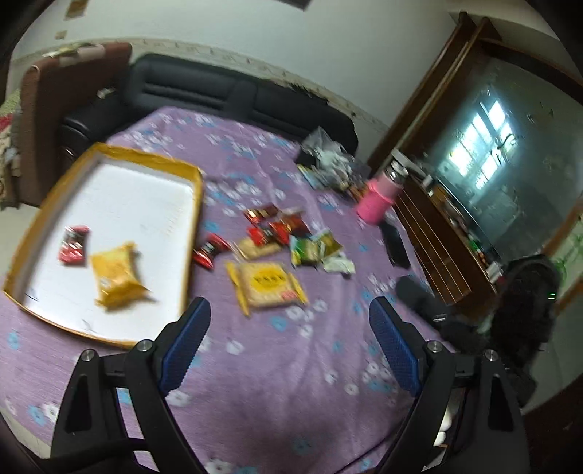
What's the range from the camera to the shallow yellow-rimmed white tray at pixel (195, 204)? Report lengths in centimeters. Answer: around 30.1 centimeters
